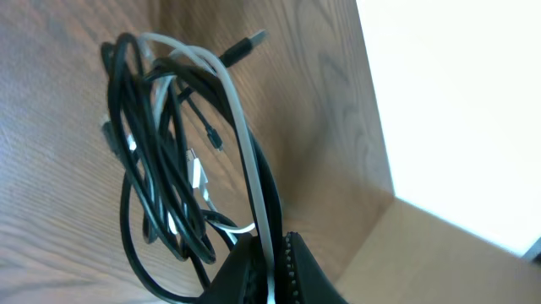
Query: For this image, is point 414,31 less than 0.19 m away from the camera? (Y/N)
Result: N
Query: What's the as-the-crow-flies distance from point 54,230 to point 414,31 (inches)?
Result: I'd say 20.4 in.
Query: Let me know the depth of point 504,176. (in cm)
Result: About 53.1 cm from the camera.
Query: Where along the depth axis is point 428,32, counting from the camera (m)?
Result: That's 0.396 m.
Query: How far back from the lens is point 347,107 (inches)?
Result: 21.1 in or so.
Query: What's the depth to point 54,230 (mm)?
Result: Close to 265 mm.
